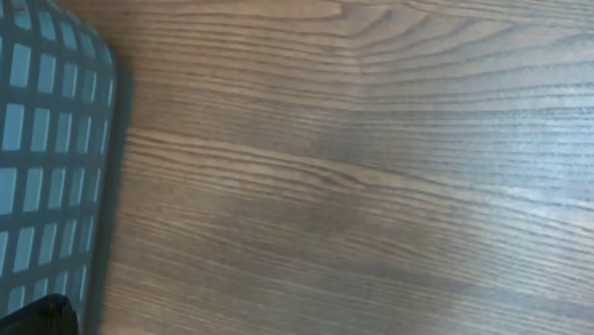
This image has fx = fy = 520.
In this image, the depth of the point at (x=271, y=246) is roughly 41.1 centimetres.
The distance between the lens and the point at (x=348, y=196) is 39.5 centimetres.
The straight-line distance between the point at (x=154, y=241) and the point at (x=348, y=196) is 16.5 centimetres.
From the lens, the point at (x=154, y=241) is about 43.9 centimetres away.
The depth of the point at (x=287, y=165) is 40.9 centimetres.
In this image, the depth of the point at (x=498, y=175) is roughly 36.5 centimetres.
